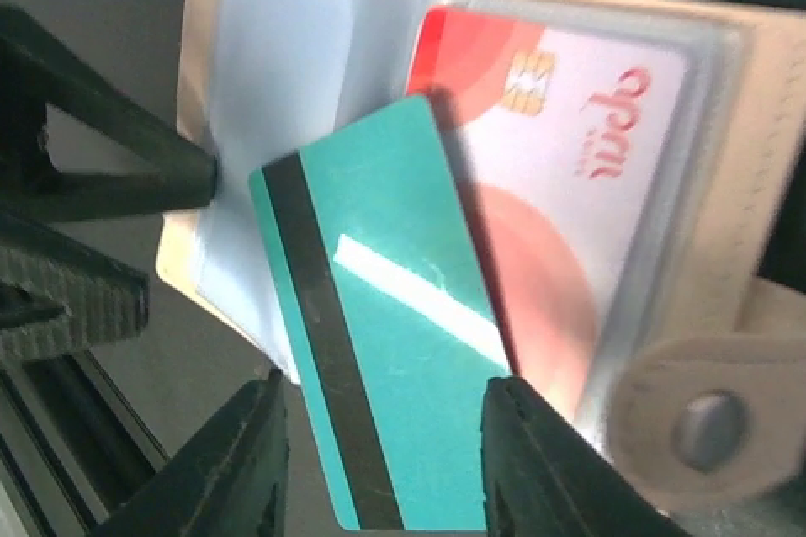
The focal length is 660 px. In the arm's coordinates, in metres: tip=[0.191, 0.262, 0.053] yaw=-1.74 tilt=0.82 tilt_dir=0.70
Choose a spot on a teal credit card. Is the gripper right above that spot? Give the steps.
Teal credit card: at (392, 330)
Going straight down, the gripper lands at: (505, 365)
Gap right in the image ≈ -0.025 m
Gap up in the image ≈ 0.004 m
Image right, in the arm's axes = (cos(yaw), sin(yaw)) = (cos(-1.74), sin(-1.74)) = (-0.168, -0.986)
Image up, in the arm's axes = (-sin(yaw), cos(yaw)) = (0.986, -0.168)
Move = gap right · image right + gap up · image up = -0.025 · (-0.168, -0.986) + 0.004 · (0.986, -0.168) = (0.008, 0.024) m
Target = tip + move = (0.191, 0.262) + (0.008, 0.024) = (0.199, 0.286) m
Distance to move = √(0.008² + 0.024²) = 0.025 m
Lined up (within 0.02 m)? 0.025 ≥ 0.02, so no
